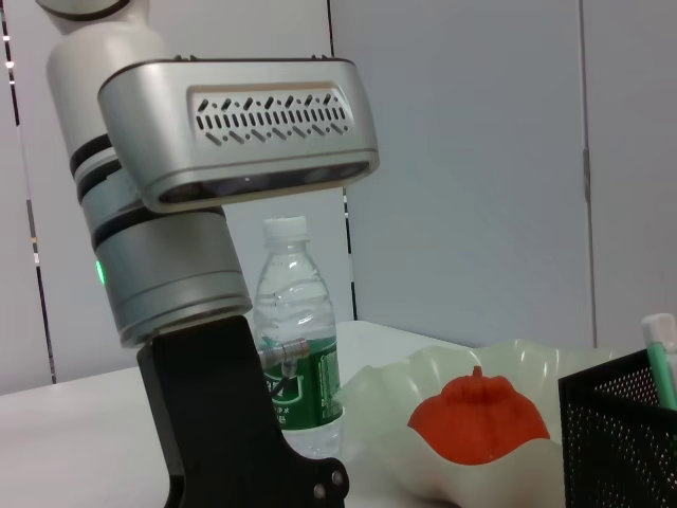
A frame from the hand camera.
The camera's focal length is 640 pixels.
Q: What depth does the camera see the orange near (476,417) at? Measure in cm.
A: 38.8cm
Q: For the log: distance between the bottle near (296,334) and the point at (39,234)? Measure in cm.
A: 43.9cm
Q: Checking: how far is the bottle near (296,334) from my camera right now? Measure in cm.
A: 45.5cm
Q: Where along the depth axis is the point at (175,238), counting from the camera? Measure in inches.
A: 8.9in
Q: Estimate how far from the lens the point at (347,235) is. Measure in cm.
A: 93.7cm
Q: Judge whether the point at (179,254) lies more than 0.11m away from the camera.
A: yes
